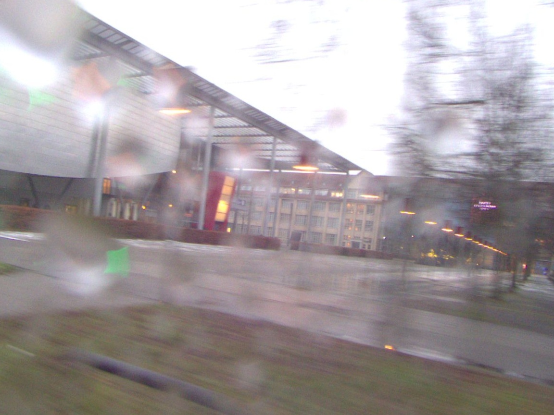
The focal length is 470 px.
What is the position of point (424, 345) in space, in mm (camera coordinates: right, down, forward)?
(2338, 2114, 7542)

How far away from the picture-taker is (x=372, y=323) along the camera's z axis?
890cm

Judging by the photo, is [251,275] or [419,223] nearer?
[419,223]

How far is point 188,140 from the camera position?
7.98 m

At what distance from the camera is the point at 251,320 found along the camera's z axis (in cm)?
739

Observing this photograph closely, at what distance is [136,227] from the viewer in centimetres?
3376

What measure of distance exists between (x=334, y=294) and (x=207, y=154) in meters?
47.1

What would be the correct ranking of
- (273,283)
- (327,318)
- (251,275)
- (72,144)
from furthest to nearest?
(72,144), (251,275), (273,283), (327,318)

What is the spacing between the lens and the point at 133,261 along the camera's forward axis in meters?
15.6

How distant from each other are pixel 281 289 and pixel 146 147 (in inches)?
1625

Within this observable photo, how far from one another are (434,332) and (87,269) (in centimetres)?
863

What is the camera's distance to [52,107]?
39.4 meters

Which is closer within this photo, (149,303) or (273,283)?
(149,303)

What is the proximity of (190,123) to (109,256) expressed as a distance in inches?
377

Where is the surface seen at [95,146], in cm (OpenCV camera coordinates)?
(-1683, -548, 4367)

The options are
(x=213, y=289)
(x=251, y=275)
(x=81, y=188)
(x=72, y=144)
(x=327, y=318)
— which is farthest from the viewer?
(x=81, y=188)

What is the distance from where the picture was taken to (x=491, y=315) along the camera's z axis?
1148 centimetres

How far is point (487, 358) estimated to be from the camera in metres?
7.15

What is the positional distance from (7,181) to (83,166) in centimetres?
1505

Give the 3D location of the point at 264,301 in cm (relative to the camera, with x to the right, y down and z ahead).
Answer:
(-28, 194, 996)

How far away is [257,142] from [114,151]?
140ft

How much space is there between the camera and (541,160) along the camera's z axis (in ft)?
32.1

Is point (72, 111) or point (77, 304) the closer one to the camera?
point (77, 304)
